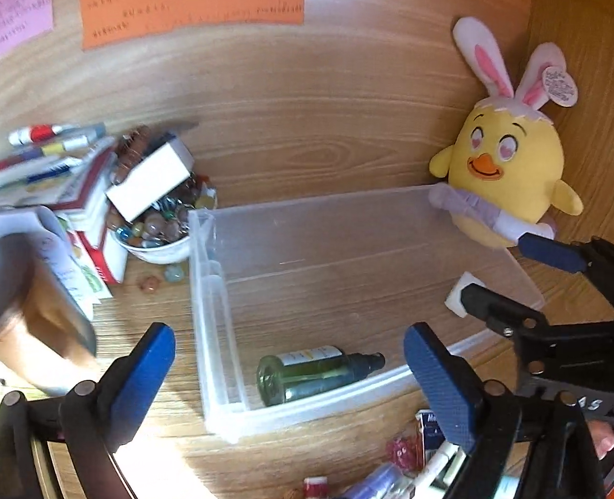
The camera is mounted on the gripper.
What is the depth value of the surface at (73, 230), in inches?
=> about 7.1 in
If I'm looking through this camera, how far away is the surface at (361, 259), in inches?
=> about 11.8 in
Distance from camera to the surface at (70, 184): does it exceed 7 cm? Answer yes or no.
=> yes
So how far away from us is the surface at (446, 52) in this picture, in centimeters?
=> about 26.2 cm
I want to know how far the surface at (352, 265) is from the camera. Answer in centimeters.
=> about 29.4 cm
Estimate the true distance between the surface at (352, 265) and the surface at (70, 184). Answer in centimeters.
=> about 25.8 cm
